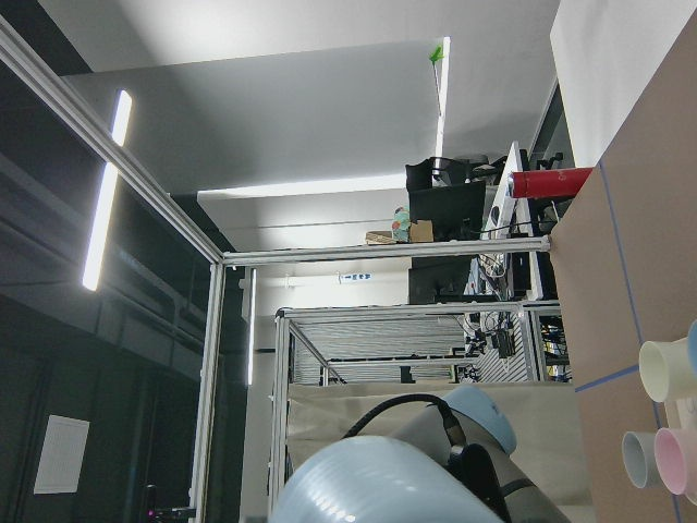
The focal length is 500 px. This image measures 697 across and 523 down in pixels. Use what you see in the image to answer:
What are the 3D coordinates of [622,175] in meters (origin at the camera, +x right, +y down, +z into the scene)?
(0.482, -0.148, 0.889)

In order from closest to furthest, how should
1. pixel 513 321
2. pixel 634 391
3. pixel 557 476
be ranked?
pixel 634 391 < pixel 557 476 < pixel 513 321

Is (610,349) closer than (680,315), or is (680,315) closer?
(680,315)

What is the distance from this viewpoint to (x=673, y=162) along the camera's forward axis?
0.72 m

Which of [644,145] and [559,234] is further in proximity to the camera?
[559,234]

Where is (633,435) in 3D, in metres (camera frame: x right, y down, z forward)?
(0.402, 0.249, 0.712)

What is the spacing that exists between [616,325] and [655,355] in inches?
12.85

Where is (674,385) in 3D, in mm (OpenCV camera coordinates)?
(389, 150, 600)

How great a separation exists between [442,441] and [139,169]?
2.753ft

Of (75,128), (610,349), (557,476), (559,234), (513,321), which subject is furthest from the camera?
(513,321)

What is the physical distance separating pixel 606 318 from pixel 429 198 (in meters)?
1.19

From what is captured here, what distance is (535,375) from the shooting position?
5.875 feet

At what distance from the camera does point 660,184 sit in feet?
2.51

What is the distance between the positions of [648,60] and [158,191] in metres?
1.01

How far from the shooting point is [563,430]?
169.0 centimetres

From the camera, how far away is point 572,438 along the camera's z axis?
1681 millimetres

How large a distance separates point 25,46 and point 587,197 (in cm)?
103.1

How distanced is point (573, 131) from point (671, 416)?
2.912 ft

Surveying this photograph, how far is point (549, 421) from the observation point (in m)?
1.70

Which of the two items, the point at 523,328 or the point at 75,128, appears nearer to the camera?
the point at 75,128

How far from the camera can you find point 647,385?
659 mm

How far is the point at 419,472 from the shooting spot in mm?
212

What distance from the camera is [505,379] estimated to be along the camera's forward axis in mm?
2190
